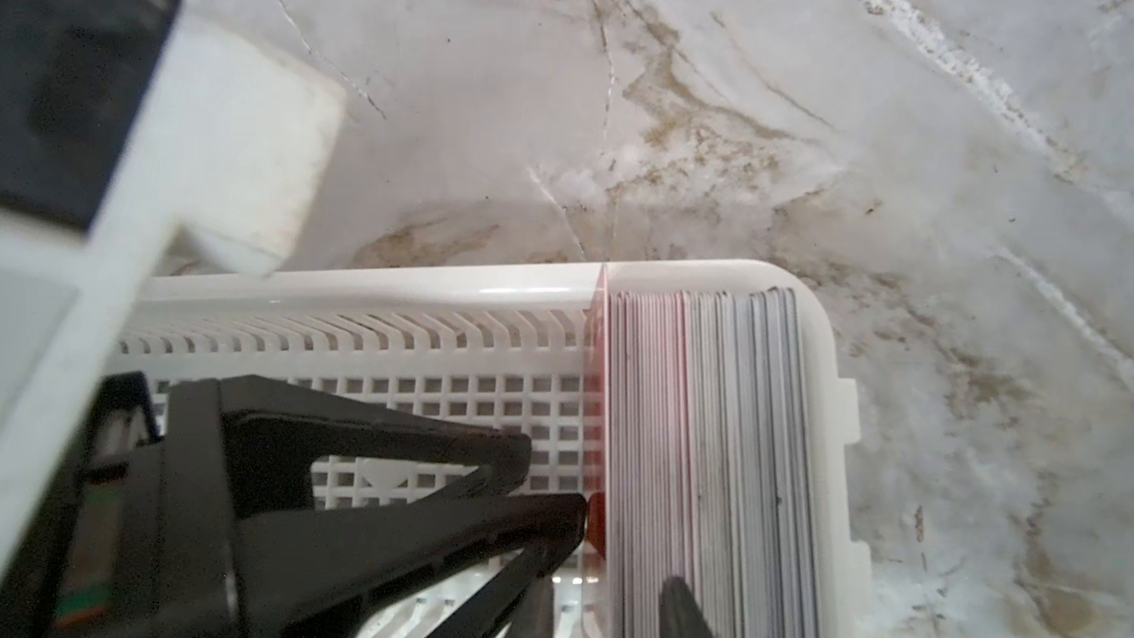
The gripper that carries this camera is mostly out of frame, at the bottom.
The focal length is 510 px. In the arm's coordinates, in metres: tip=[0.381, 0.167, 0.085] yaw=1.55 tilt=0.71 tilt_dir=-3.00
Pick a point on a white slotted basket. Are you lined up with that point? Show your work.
White slotted basket: pixel (460, 343)
Where the gripper would land if it went straight down: (617, 595)
Offset right in the picture ≈ -0.062 m
Offset up in the picture ≈ 0.061 m
Picture right, in the arm's axes = (cos(yaw), sin(yaw)) = (cos(1.55), sin(1.55)) = (0.021, 1.000)
Picture up, in the arm's axes = (-sin(yaw), cos(yaw)) = (-1.000, 0.021)
Move = offset right * picture right + offset up * picture up = -0.062 * (0.021, 1.000) + 0.061 * (-1.000, 0.021) = (-0.062, -0.061) m
New position = tip + move = (0.381, 0.167) + (-0.062, -0.061) = (0.319, 0.106) m
Length of the move = sqrt((-0.062)^2 + (-0.061)^2) = 0.087 m
Lined up (within 0.02 m)? 0.087 >= 0.02, so no
